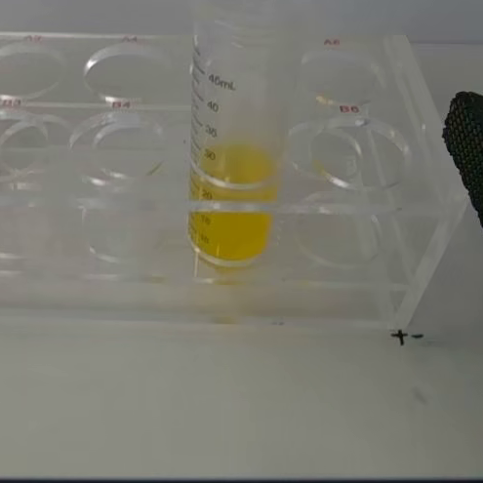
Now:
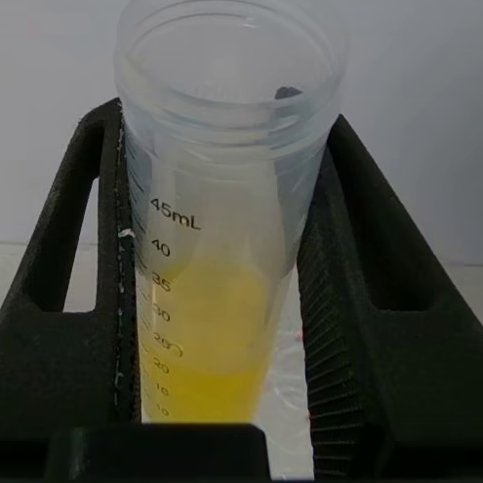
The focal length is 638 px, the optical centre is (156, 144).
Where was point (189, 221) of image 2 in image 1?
moved
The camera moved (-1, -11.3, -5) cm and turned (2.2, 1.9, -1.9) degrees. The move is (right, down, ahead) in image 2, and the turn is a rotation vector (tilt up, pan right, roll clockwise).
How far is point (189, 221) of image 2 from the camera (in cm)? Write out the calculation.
Match in image 1: it moved, so can't triangulate
Estimated depth ≈ 10.4 cm
